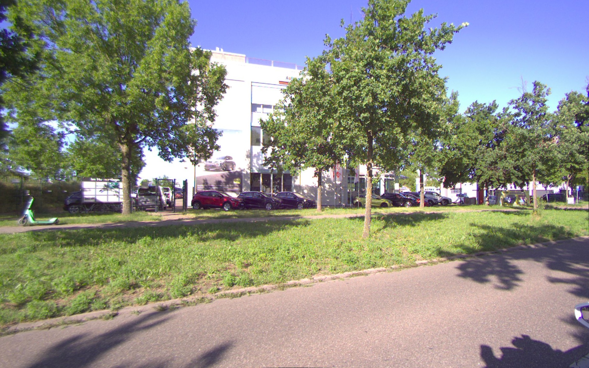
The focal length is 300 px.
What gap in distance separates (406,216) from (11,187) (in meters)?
24.5

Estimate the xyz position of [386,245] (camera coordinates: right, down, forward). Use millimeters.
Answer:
(2496, 1586, 8411)

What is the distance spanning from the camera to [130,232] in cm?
945

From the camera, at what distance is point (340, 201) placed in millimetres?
31599

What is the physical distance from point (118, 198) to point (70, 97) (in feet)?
23.0

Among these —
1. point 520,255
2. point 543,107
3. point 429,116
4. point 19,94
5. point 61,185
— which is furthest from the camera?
point 61,185

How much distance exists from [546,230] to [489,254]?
17.8 feet

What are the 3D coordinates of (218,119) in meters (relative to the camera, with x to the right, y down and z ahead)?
(-7.28, -5.97, 28.10)

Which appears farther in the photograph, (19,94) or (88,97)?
(19,94)

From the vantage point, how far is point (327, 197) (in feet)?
103

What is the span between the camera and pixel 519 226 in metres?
12.4

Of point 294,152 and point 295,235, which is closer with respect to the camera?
point 295,235

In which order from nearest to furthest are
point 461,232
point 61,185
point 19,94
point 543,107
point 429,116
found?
point 461,232
point 429,116
point 19,94
point 543,107
point 61,185

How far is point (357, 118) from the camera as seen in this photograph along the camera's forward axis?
9520 millimetres

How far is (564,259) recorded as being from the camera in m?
6.93

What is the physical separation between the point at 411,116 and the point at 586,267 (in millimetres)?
5529

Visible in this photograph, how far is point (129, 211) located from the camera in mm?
15504

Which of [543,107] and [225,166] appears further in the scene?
[225,166]

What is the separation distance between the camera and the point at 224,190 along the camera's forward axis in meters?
28.2

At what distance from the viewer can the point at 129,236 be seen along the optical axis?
9.10m

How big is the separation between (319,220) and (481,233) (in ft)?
21.3

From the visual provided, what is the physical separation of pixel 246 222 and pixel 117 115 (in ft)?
25.1

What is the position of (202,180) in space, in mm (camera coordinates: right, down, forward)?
(-8642, -494, 27621)
